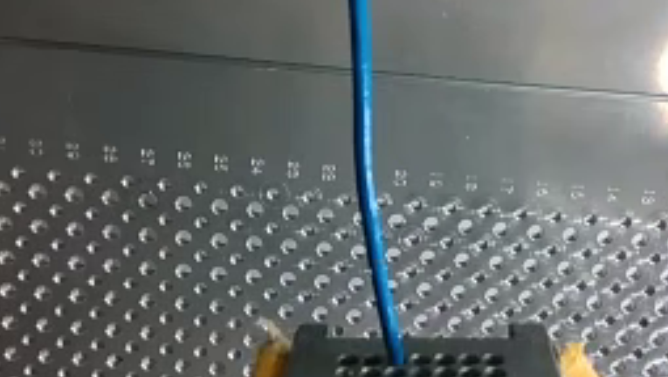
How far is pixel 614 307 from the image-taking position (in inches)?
17.55

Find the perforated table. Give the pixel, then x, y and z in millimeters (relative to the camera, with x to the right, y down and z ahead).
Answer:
(45, 318), at (-168, 77, 476)

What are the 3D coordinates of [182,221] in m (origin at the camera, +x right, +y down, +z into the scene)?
(-0.086, 0.019, 0.457)

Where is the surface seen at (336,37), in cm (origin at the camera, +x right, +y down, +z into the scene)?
(0.2, -7.9, 42.7)

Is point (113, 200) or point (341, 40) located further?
point (113, 200)

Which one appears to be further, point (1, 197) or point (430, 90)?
point (1, 197)

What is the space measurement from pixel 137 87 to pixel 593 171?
252mm

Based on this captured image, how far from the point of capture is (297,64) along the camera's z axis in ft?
1.43

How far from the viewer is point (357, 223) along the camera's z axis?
44.9 cm

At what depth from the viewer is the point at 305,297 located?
46.3 cm

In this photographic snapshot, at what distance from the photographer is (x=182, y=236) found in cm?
46.0

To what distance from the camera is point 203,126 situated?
444mm

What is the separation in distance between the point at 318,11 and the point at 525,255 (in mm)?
176

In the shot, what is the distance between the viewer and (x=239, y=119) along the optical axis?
0.44 metres

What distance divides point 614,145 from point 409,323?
15.4 centimetres

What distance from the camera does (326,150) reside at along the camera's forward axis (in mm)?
441

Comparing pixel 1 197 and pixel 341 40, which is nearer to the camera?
pixel 341 40

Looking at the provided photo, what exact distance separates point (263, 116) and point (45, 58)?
117 mm
